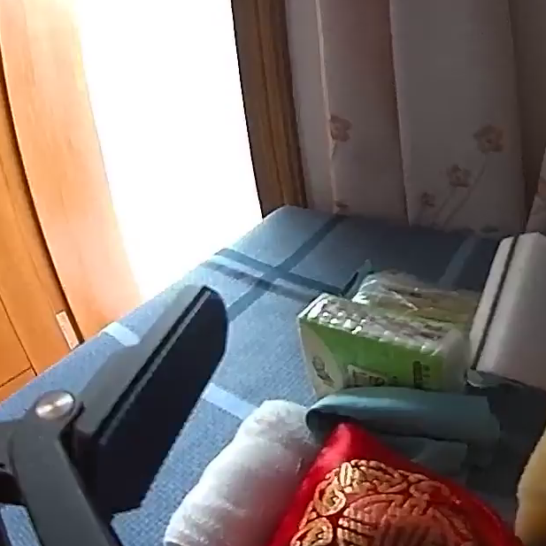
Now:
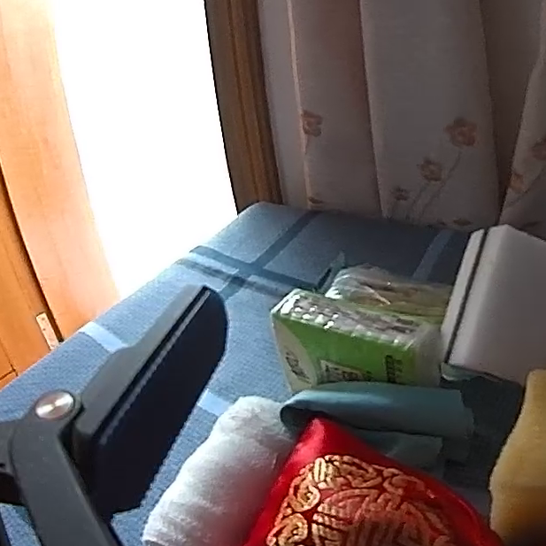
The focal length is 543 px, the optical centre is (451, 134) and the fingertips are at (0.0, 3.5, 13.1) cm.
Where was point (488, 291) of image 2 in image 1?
[516, 298]
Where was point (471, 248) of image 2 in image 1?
[500, 255]
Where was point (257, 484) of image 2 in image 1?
[281, 488]
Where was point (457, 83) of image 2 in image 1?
[485, 90]
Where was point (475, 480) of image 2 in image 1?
[499, 487]
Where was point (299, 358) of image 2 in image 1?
[326, 363]
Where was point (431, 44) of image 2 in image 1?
[461, 50]
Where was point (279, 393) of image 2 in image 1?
[304, 397]
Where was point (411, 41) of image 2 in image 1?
[441, 46]
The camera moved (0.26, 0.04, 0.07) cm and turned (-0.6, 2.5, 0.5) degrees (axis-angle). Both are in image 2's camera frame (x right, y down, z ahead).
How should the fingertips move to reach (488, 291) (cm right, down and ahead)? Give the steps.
Match in image 1: (516, 298)
Lens distortion: small
With the camera's turn undone = (516, 298) rotated by (0.6, -2.5, -0.5) degrees = (493, 291)
Shift in x = 493 - 488 = 5 px, too small to triangulate
Estimated depth: about 19.1 cm
Right of the camera: about 1.3 cm
Down from the camera: about 5.7 cm
Offset = (right, down, depth) - fingertips = (1.3, 5.7, 19.1) - (0.0, 3.5, 13.1) = (1.3, 2.2, 6.0) cm
Between the fingers? no
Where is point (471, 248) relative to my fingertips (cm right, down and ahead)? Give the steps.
Match in image 1: (500, 255)
Lens distortion: small
With the camera's turn undone = (500, 255) rotated by (0.6, -2.5, -0.5) degrees = (477, 248)
Shift in x = 477 - 471 = 6 px, too small to triangulate
Estimated depth: about 21.5 cm
Right of the camera = (x - centre x) * depth / focal length = (471 - 451) * 21.5 / 543 = 0.8 cm
Down from the camera = (y - centre y) * depth / focal length = (248 - 134) * 21.5 / 543 = 4.5 cm
Offset = (right, down, depth) - fingertips = (0.8, 4.5, 21.5) - (0.0, 3.5, 13.1) = (0.8, 1.0, 8.4) cm
Between the fingers? no
